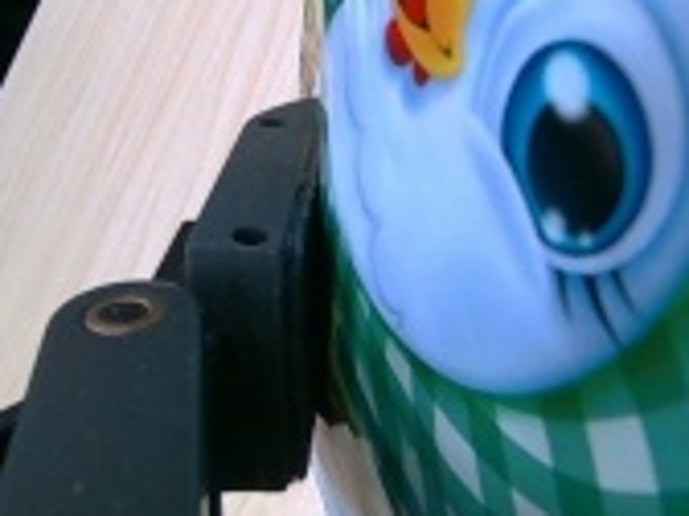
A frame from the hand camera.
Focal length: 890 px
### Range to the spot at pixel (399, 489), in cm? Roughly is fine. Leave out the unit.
8

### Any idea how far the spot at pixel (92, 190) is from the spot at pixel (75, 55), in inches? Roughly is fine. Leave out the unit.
4

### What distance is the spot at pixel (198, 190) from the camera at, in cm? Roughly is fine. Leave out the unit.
30

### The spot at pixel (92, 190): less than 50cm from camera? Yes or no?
Yes.

